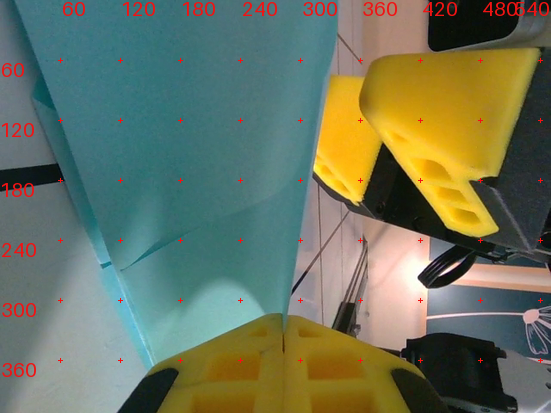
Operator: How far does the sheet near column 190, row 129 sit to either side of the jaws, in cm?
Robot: Roughly 2.7 centimetres left for the sheet near column 190, row 129.
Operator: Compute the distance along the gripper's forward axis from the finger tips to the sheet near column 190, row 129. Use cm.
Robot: Roughly 3.3 centimetres.
